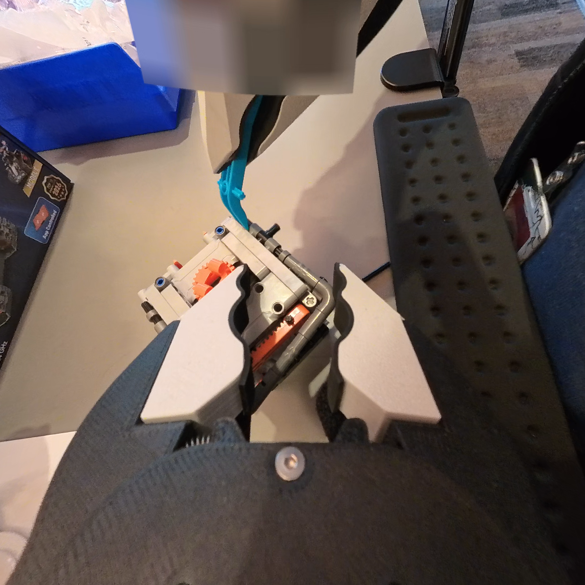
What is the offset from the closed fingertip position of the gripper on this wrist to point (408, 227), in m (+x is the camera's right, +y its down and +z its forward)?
(0.108, -0.045, 0.076)

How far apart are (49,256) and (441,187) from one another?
0.46m

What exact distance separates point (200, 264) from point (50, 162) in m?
0.40

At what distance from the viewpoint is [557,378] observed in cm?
17.6

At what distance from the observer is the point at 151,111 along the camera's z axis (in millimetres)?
313

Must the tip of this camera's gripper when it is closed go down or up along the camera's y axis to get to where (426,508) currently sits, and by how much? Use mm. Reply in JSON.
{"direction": "down", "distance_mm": 54}

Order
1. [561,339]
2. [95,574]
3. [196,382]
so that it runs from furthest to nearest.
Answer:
[561,339]
[196,382]
[95,574]

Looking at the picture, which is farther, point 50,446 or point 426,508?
point 50,446

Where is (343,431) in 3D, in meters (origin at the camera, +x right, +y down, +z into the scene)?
(0.012, 0.033, 0.058)

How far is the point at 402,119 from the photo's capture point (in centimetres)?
26.7

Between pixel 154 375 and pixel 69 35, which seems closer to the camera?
pixel 154 375

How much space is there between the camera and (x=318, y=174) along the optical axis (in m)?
0.28

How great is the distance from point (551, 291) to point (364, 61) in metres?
0.35

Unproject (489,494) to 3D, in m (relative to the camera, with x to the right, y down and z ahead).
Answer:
(0.039, 0.039, 0.048)

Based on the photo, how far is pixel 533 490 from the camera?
158mm

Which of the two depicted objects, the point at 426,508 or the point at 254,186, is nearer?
the point at 426,508

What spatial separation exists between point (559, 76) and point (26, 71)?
47.2 centimetres

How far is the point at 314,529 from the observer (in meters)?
0.04

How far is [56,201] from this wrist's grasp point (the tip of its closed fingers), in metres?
0.36

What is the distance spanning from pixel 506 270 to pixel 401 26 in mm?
369

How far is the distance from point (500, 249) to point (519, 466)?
0.21 m

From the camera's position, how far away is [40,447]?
23.4cm

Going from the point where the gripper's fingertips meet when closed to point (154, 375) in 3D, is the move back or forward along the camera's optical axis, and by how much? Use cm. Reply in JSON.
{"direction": "back", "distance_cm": 8.0}

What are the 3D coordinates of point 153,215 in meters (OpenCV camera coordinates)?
(-0.172, -0.095, 0.302)

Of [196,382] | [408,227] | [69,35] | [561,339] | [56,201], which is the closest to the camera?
[196,382]

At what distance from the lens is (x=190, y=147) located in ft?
1.07

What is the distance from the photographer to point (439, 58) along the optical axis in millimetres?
331
